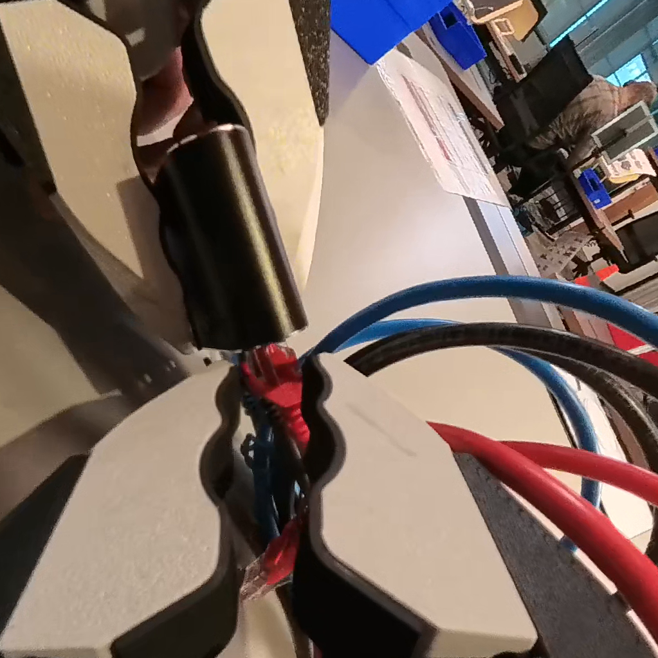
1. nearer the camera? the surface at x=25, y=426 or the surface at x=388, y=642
Should be the surface at x=388, y=642.
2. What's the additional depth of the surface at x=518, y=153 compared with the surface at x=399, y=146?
By about 362.9 cm.
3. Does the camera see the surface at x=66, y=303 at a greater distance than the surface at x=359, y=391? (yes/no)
yes
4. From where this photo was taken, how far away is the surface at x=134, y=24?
Approximately 15.9 cm.
